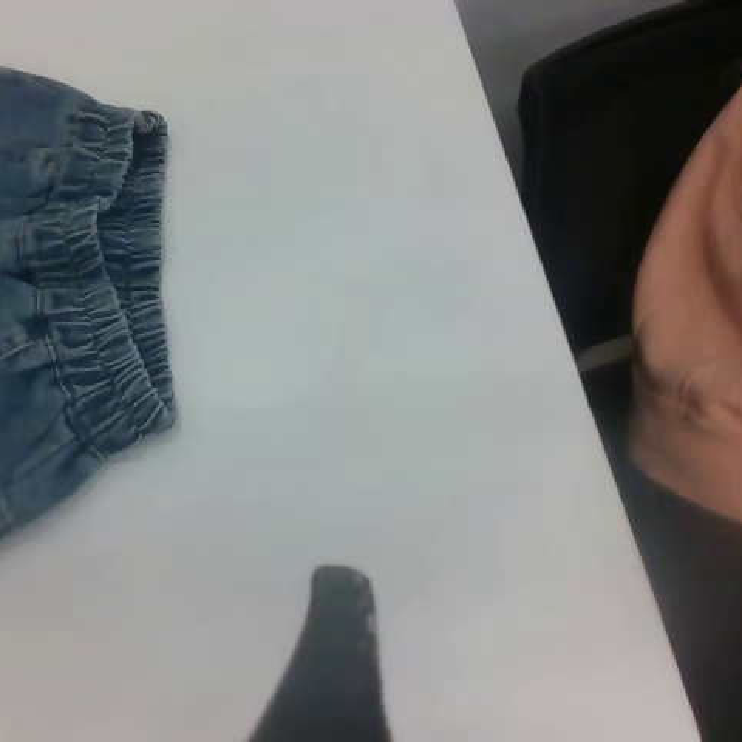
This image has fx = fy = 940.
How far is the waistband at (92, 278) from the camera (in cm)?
53.6
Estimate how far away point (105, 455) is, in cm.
48.4
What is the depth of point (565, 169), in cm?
77.7
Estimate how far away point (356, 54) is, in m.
0.619
